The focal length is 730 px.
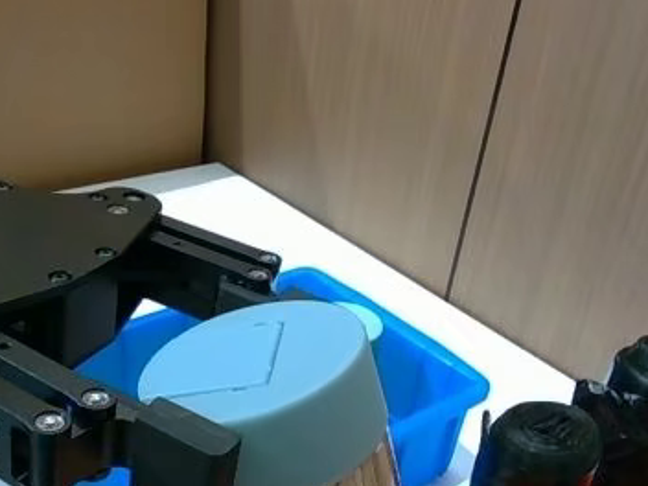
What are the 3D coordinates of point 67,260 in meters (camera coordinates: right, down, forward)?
(-0.059, 0.004, 0.162)

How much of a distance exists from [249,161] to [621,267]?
1.520 feet

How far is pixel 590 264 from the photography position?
0.567m

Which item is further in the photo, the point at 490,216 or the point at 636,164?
the point at 490,216

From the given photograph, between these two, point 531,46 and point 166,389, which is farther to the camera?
point 531,46

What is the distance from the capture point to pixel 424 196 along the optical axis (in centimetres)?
68.1

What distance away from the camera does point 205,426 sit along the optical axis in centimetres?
12.8

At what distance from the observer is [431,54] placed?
64.3 centimetres

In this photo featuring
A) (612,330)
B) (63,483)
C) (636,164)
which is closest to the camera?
(63,483)

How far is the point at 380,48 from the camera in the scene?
686 millimetres

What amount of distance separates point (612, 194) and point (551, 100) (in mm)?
84

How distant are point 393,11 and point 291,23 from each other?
0.462ft

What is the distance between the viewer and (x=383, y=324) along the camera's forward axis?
49.3 centimetres

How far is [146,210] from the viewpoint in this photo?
194 millimetres

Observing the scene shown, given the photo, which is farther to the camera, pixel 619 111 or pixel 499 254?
pixel 499 254

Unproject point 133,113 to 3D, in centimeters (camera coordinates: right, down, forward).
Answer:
(-22.1, -14.9, 84.2)

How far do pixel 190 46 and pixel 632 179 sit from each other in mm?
527

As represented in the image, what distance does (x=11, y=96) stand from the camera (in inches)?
29.02

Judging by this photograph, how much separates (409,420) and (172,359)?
0.909 feet

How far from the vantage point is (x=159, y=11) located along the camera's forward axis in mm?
816

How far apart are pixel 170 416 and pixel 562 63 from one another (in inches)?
19.59

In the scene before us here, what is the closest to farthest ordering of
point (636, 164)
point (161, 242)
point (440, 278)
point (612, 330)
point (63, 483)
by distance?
1. point (63, 483)
2. point (161, 242)
3. point (636, 164)
4. point (612, 330)
5. point (440, 278)

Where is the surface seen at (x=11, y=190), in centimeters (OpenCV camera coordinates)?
(-8.2, -1.4, 18.7)
